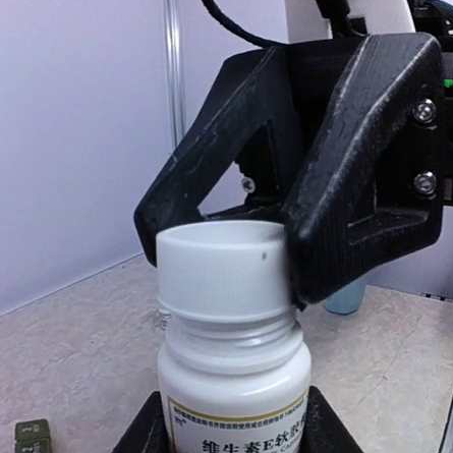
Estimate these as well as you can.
In this image, the depth of the white pill bottle at (233, 358) is roughly 61 millimetres.
The white cap at (222, 269) measures 23 millimetres across.
The camera sees the white cap at (222, 269) at a depth of 58 millimetres.
